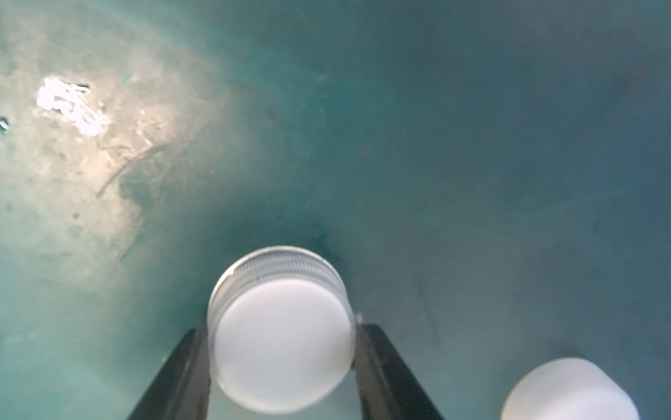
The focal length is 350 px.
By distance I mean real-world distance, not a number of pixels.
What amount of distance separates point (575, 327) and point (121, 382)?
145 millimetres

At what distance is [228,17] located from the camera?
75 mm

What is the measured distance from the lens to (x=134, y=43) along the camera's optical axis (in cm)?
7.1

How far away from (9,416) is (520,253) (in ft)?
0.52

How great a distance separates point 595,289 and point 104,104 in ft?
0.52

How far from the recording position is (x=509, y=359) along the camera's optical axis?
0.447ft

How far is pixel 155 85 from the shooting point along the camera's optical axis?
75 millimetres

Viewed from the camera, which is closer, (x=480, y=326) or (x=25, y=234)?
(x=25, y=234)

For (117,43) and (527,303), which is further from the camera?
(527,303)

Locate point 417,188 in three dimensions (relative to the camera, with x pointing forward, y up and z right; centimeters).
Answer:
(10.5, 0.6, 2.2)

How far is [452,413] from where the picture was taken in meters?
0.14

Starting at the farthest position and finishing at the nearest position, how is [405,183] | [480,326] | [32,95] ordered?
[480,326], [405,183], [32,95]

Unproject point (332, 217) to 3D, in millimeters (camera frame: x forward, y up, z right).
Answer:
(101, -1, -2)

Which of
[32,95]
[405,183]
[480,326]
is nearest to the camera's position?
[32,95]

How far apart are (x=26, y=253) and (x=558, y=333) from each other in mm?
164

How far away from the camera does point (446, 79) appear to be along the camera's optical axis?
0.10 m

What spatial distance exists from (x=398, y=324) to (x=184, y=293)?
65 millimetres

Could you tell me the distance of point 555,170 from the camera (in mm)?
116

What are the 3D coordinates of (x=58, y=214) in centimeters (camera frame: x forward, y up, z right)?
(7.9, -0.2, -7.1)

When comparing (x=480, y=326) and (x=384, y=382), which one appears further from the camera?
(x=480, y=326)

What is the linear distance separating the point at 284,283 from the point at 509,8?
8.8 cm

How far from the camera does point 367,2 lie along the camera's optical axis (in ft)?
0.27

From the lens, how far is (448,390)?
0.440ft
